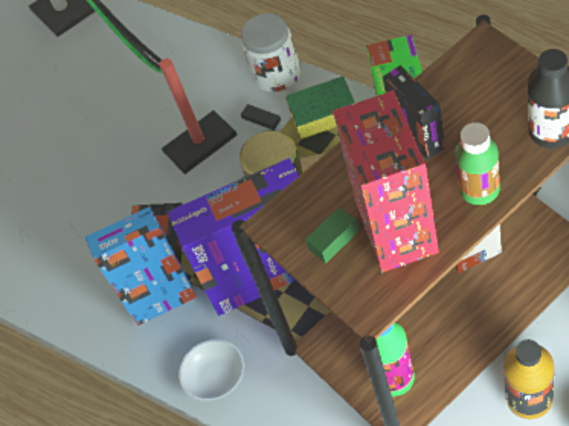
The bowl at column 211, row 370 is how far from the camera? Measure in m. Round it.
1.6
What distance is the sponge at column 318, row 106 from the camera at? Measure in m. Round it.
1.7
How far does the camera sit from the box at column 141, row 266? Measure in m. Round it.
1.5
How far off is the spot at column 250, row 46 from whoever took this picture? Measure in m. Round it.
1.7
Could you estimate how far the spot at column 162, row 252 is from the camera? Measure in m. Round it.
1.5
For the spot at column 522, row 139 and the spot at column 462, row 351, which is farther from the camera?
spot at column 462, row 351
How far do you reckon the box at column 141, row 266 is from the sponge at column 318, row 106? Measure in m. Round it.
0.4
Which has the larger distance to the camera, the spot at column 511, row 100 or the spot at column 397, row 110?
spot at column 511, row 100
